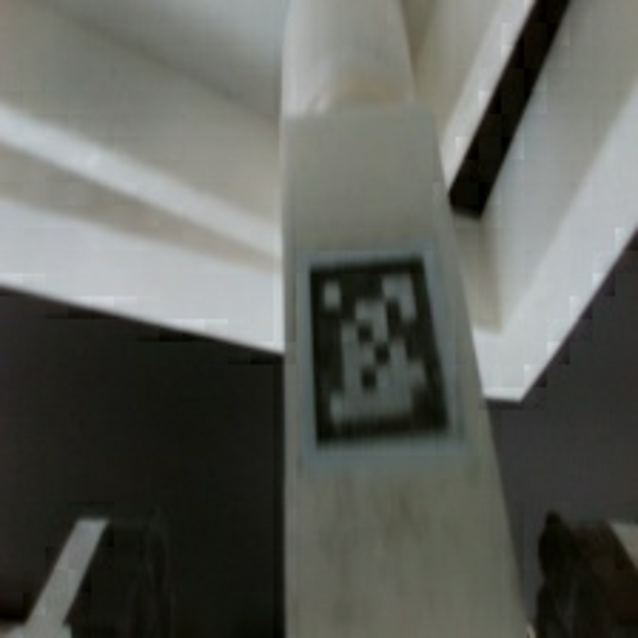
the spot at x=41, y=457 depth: 9 in.
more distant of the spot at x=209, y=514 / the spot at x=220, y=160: The spot at x=209, y=514.
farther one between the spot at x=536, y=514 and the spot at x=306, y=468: The spot at x=536, y=514.
